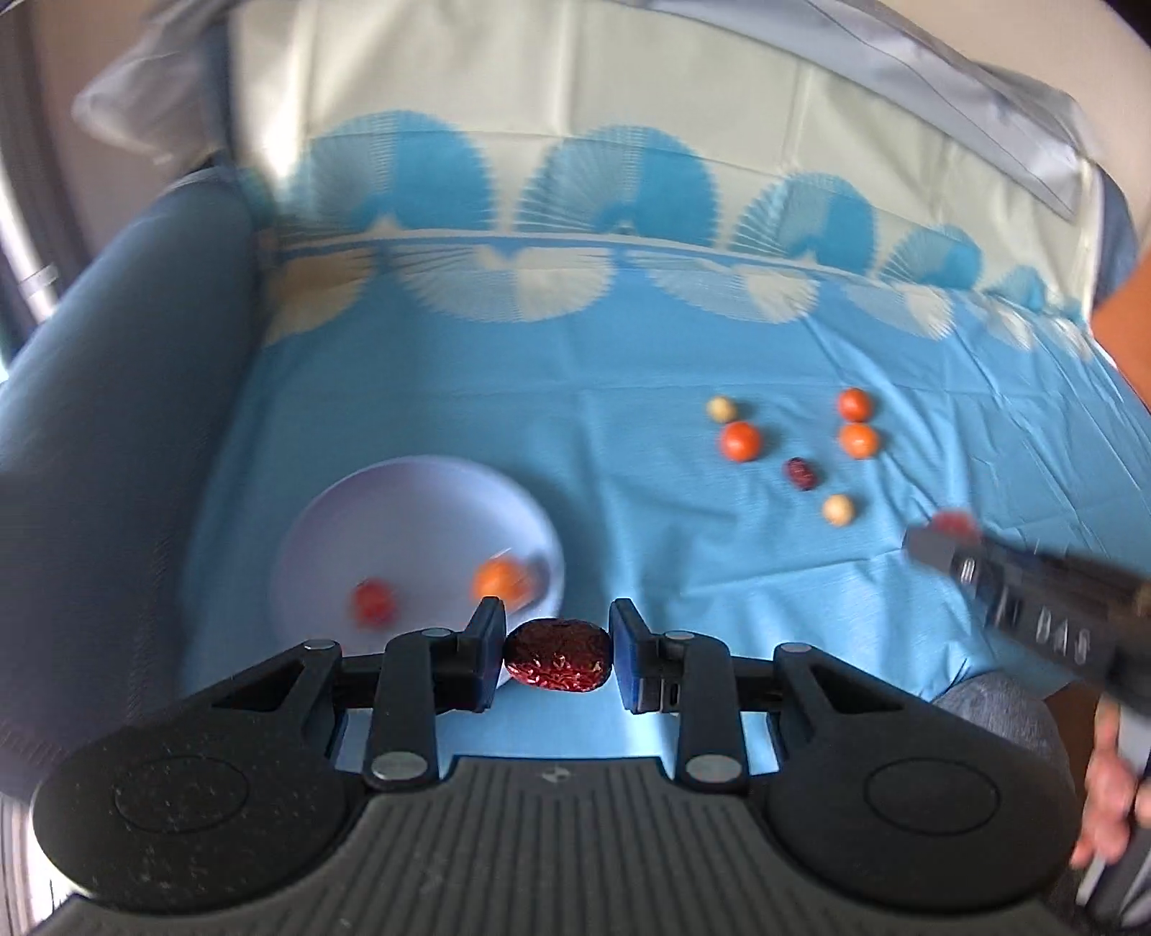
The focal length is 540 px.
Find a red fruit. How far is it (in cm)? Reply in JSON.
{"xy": [549, 651], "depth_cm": 13.4}
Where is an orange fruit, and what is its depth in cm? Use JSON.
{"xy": [501, 577], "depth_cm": 33.6}
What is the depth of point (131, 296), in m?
0.33
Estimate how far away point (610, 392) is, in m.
0.50
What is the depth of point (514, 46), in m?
0.46
